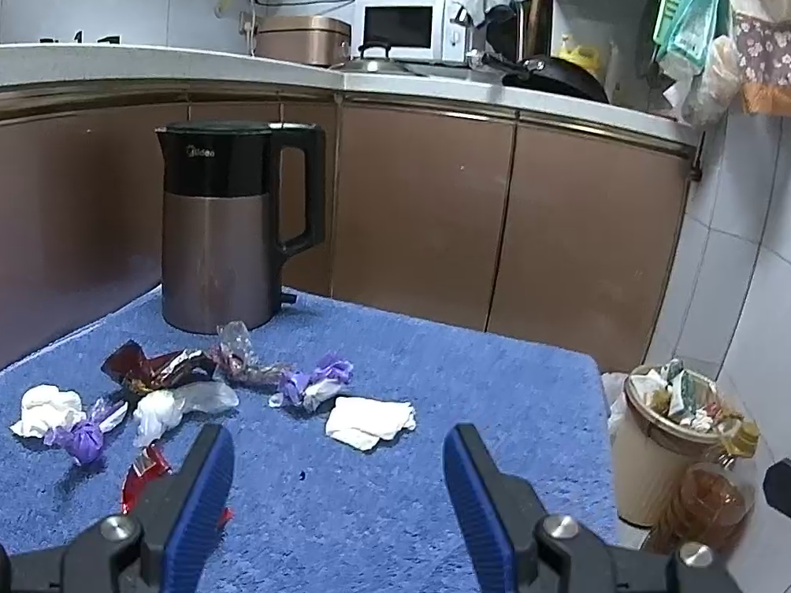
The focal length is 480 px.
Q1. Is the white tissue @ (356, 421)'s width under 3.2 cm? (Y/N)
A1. N.

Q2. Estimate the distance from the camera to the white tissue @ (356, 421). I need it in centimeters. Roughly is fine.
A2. 40

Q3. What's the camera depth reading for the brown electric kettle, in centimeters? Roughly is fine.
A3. 53

